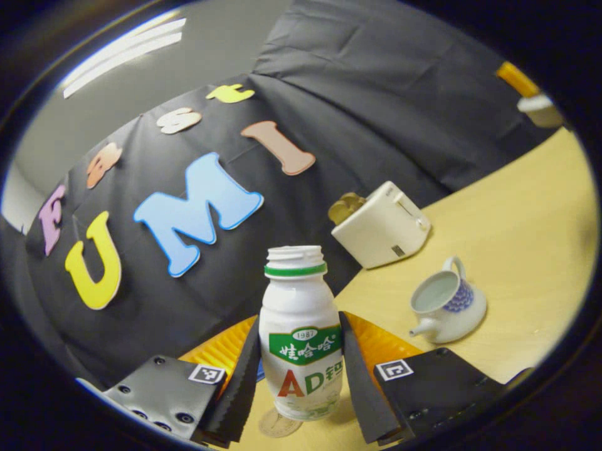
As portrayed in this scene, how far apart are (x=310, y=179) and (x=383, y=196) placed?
32.8 cm

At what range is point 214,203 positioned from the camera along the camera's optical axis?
56.7 cm

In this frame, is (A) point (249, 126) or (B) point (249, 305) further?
(A) point (249, 126)

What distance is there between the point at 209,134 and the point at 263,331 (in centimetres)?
81.0

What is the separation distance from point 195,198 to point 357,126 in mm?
613

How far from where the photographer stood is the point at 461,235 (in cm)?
26.8

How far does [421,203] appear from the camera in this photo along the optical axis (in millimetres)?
576

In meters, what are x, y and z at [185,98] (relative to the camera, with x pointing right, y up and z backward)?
(-0.604, 0.772, -0.727)

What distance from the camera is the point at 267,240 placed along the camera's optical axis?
56.1 cm

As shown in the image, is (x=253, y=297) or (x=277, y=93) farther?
(x=277, y=93)

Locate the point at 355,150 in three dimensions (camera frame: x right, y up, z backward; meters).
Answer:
(0.194, 0.300, -0.645)

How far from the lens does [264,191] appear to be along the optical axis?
612 mm

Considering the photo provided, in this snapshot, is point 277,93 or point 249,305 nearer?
point 249,305

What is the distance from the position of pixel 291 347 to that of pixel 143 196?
0.715 m

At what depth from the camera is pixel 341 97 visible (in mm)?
582

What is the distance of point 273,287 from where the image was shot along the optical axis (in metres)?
0.111

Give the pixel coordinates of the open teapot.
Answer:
(447, 304)

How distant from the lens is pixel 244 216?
1.872 ft

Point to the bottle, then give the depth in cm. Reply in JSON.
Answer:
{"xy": [303, 332], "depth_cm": 9.5}
